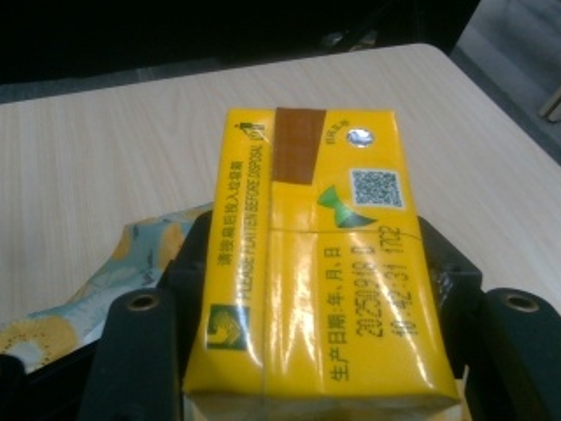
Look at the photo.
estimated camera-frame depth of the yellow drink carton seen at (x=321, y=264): 7.2 centimeters
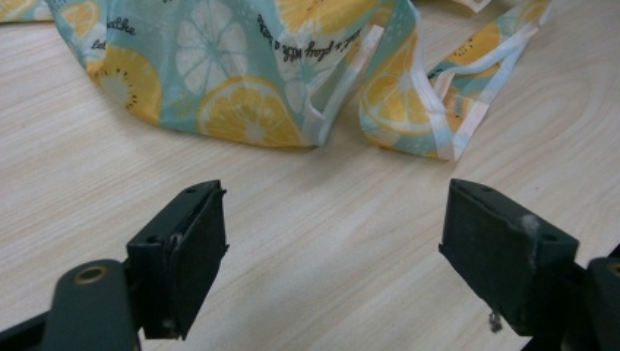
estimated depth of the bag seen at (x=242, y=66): 13.6 centimeters
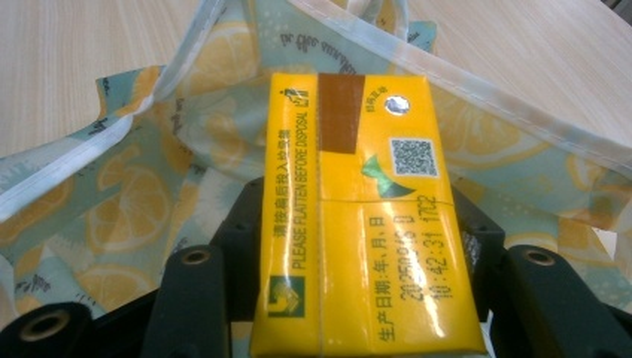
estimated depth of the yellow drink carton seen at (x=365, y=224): 6.9 centimeters
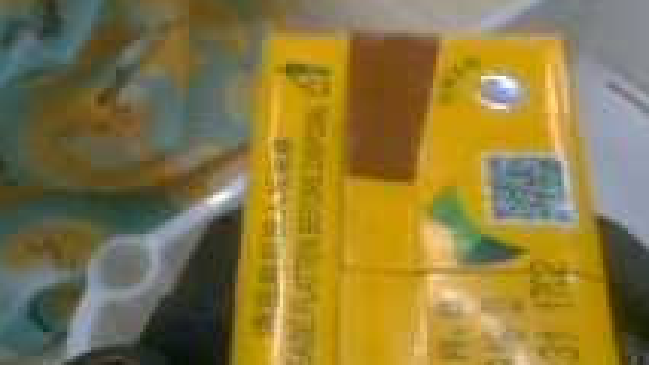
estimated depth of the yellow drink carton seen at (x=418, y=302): 7.0 centimeters
